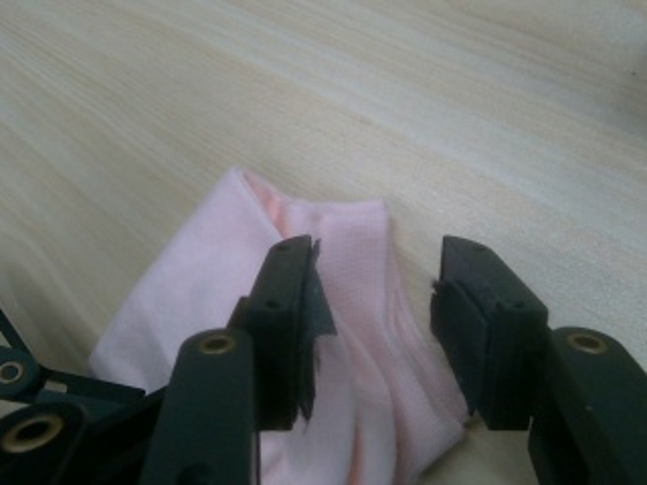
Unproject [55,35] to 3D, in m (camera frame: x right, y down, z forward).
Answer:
(-0.136, -0.105, 0.226)

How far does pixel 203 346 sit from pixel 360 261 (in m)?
0.050

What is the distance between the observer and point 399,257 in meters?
0.126

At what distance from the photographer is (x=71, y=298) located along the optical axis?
0.170m

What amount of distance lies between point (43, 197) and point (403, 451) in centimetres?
18.2

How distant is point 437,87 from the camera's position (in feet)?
0.461

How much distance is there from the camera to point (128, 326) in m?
0.122

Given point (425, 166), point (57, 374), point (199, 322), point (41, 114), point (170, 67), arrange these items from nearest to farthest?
point (57, 374), point (199, 322), point (425, 166), point (170, 67), point (41, 114)

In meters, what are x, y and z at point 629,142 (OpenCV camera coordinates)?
(0.083, -0.027, 0.115)

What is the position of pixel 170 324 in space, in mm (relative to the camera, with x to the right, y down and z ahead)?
(-40, 21, 115)

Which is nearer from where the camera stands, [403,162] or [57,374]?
[57,374]

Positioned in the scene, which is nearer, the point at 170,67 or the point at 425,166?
the point at 425,166

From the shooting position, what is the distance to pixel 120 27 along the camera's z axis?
0.209 metres

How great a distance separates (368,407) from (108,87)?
182 millimetres

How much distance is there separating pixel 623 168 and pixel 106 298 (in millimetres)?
172

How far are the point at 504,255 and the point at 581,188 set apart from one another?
0.089 ft

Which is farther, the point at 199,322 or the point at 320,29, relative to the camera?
the point at 320,29

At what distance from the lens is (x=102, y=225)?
0.176 meters

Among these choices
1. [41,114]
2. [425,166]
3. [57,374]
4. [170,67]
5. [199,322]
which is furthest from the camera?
[41,114]

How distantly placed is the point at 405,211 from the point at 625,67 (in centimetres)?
7.4

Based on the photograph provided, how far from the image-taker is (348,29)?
0.161m

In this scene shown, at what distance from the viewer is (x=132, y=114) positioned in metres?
0.188

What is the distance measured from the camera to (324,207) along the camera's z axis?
114 mm
